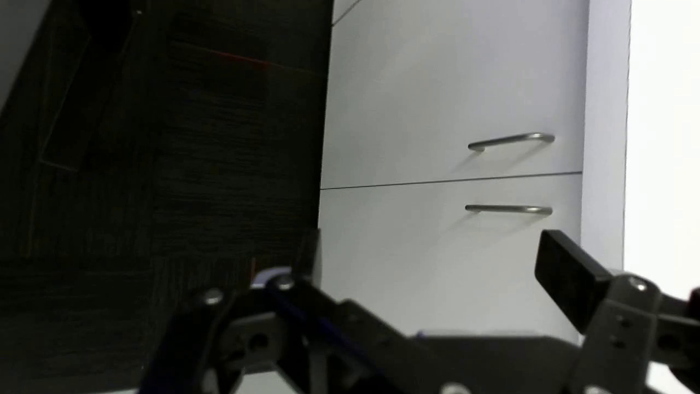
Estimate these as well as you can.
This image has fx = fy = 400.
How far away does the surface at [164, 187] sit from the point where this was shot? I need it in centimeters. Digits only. 104.9
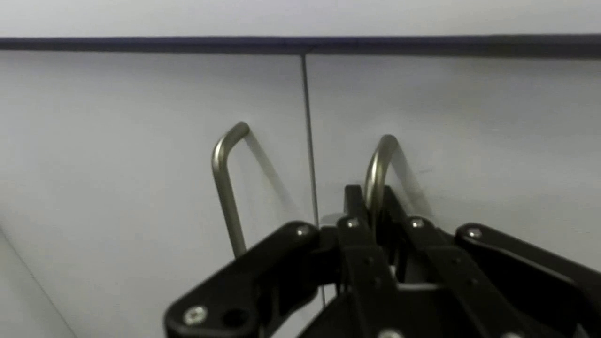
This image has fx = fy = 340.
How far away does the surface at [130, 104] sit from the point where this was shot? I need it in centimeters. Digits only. 22.1
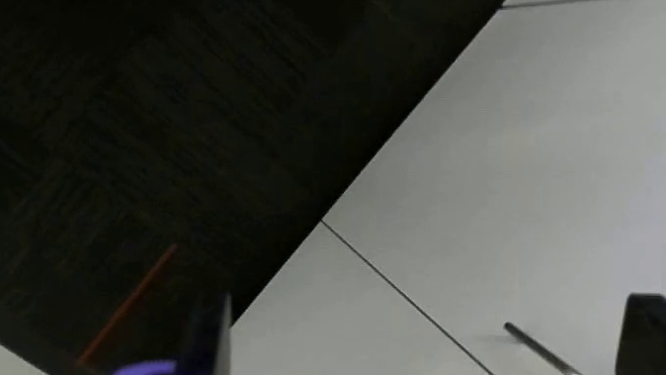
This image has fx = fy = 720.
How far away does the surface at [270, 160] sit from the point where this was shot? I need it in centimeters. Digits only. 130.0
